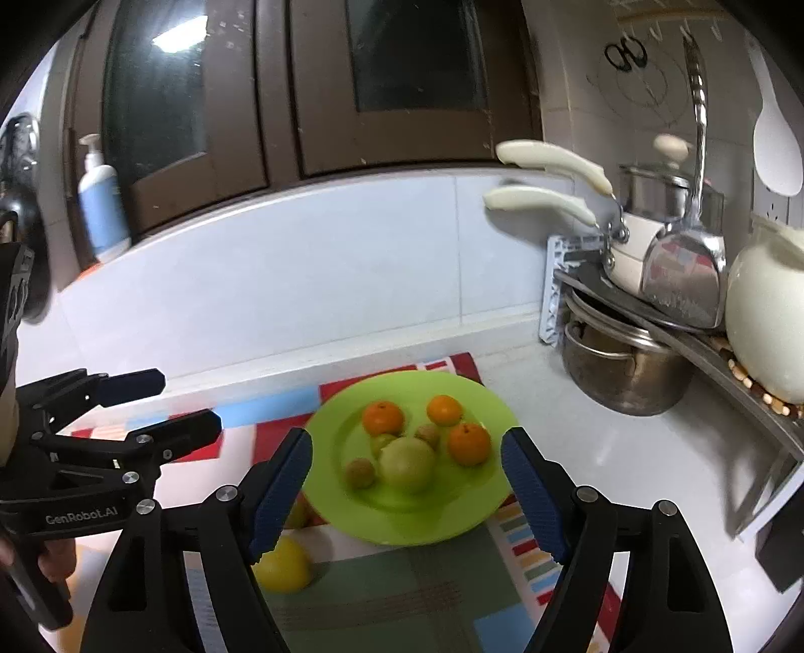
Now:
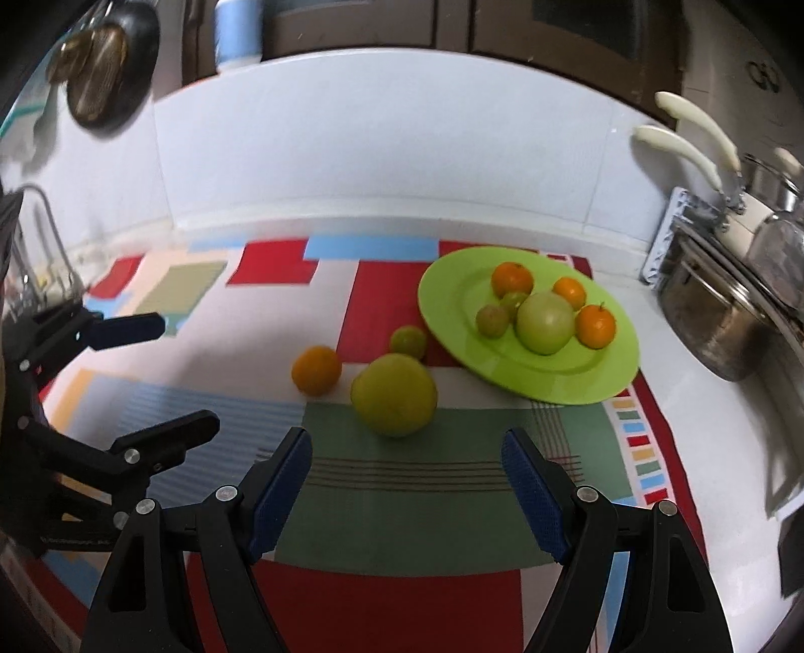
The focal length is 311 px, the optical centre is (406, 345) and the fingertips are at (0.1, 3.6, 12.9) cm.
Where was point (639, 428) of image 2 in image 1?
[525, 534]
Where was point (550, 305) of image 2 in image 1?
[401, 456]
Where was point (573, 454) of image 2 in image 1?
[451, 588]
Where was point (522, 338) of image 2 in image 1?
[391, 484]
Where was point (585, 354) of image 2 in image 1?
[464, 475]
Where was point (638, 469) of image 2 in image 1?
[528, 575]
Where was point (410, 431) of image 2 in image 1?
[299, 592]
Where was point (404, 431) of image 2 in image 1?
[294, 591]
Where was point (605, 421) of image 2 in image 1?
[487, 540]
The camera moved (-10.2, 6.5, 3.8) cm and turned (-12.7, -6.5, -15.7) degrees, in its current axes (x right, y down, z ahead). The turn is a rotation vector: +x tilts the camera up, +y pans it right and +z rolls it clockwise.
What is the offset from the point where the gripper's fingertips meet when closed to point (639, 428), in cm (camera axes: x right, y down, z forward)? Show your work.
Same point in image 1: (525, 534)
Lens distortion: too large to triangulate
Depth by eye ≈ 19.3 cm
Right of the camera ≈ 18.9 cm
Down from the camera ≈ 6.7 cm
Offset = (right, down, depth) - fingertips = (18.9, 6.7, 19.3) - (0.1, 3.6, 12.9) = (18.8, 3.1, 6.4) cm
Between the fingers? no
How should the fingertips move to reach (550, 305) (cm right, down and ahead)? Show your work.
Same point in image 1: (401, 456)
Lens distortion: too large to triangulate
Depth by eye ≈ 21.8 cm
Right of the camera ≈ 11.0 cm
Down from the camera ≈ -3.1 cm
Offset = (right, down, depth) - fingertips = (11.0, -3.1, 21.8) - (0.1, 3.6, 12.9) = (10.9, -6.7, 8.9) cm
Between the fingers? no
